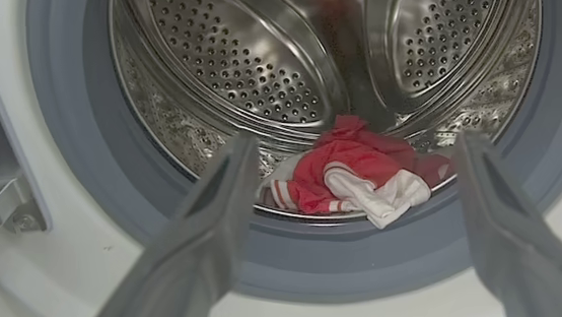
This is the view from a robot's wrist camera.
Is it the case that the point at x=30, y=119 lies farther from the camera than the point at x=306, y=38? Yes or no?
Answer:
No.
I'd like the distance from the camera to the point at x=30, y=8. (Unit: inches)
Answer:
Approx. 11.0 in.
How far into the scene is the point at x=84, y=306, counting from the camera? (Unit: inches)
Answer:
Approx. 15.4 in.
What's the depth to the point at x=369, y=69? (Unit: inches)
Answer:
Approx. 27.3 in.
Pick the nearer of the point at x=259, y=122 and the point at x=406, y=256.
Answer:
The point at x=406, y=256.
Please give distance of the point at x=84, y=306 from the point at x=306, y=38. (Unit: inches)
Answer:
Approx. 16.5 in.
